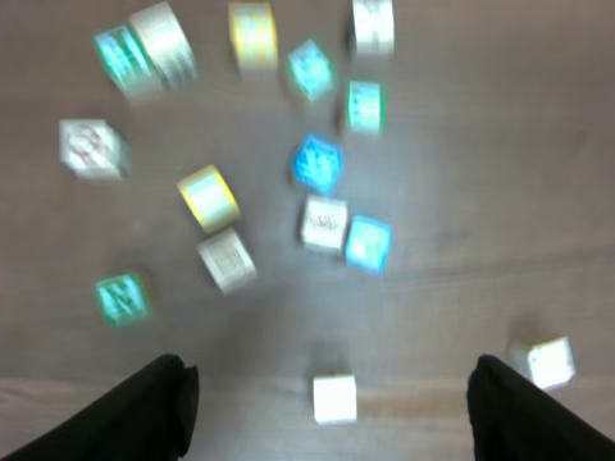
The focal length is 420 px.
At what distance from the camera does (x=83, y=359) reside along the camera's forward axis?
1.039 ft

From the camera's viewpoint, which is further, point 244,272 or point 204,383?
point 204,383

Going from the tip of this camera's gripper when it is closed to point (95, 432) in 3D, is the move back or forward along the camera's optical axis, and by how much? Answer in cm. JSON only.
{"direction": "back", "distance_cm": 3.3}

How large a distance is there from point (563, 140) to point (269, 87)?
0.840 feet

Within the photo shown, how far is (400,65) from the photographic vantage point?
1.131 ft

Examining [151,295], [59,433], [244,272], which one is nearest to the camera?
[59,433]

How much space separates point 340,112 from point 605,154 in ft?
0.782

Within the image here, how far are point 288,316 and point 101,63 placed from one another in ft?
0.806

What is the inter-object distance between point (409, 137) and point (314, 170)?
96 mm

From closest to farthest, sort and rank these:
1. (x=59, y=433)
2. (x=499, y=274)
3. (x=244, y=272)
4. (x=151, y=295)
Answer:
(x=59, y=433) → (x=244, y=272) → (x=151, y=295) → (x=499, y=274)

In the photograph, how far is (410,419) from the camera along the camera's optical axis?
0.336m

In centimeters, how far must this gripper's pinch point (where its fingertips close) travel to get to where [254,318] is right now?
24.0

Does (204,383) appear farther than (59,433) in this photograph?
Yes

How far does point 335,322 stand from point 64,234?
21.8cm

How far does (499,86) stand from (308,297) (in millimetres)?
242

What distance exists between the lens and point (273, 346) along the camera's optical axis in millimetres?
329

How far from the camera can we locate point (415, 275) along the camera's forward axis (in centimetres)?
34.0

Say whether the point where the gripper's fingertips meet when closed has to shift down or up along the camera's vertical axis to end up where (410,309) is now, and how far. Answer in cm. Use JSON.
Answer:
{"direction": "down", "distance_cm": 3.1}

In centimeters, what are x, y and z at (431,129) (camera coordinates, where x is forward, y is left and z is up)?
(34.5, -10.3, 8.4)

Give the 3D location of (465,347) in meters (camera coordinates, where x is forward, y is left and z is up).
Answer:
(0.342, -0.132, -0.097)

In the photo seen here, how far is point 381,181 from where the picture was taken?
0.340 metres

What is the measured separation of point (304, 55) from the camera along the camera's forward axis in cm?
30.6

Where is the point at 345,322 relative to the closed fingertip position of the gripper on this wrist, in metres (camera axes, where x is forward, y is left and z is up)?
(0.239, -0.029, -0.040)

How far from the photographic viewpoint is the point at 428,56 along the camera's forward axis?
0.347 meters

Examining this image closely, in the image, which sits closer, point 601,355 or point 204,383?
point 204,383

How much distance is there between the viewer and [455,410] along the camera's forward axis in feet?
1.113

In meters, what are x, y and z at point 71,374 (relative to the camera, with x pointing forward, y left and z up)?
(0.316, 0.178, -0.109)
